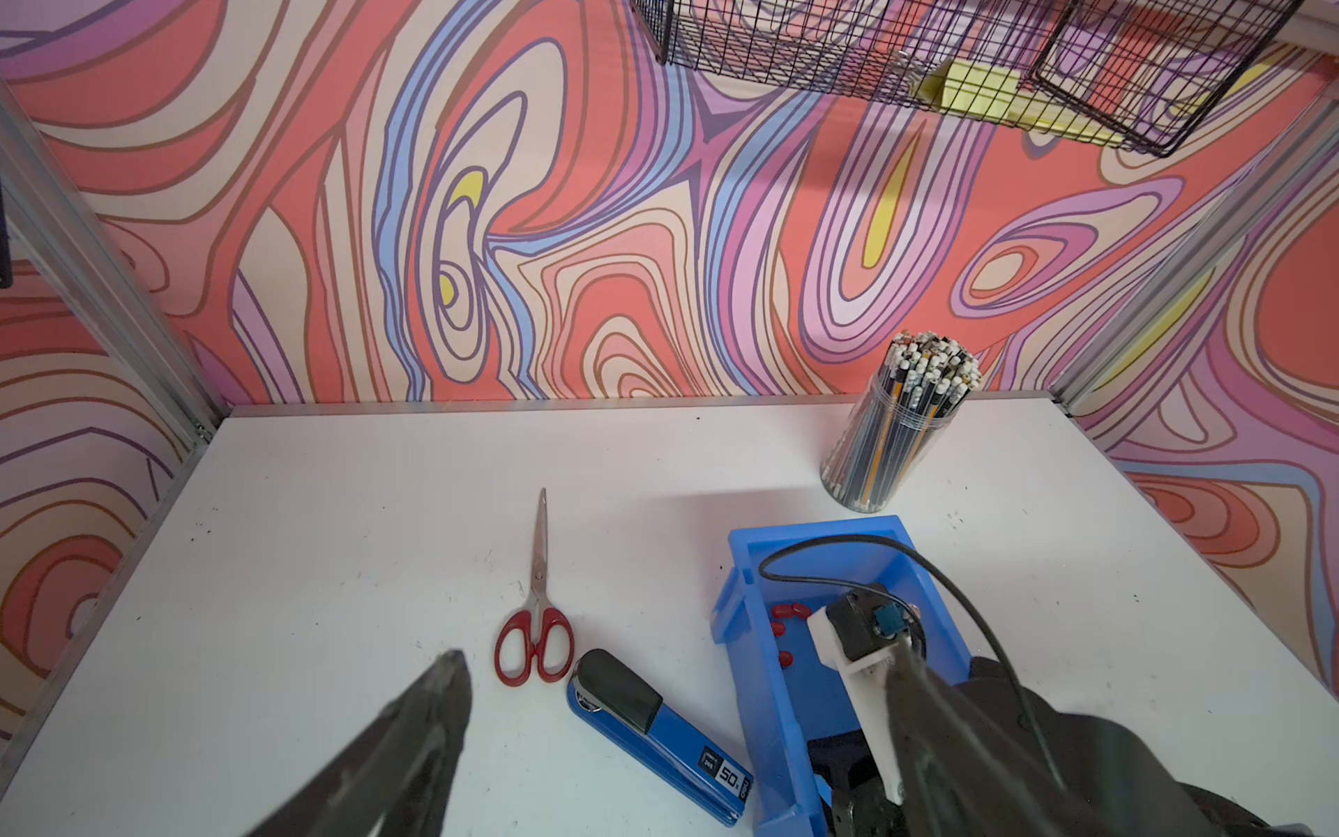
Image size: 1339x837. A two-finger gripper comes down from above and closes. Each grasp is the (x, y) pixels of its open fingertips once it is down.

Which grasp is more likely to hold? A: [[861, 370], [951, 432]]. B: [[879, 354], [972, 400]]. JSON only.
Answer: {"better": "B", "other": "slips"}

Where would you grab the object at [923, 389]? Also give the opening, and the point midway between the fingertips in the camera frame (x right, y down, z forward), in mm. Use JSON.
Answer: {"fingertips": [[879, 352], [971, 403]], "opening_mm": 90, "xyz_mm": [239, -31, 444]}

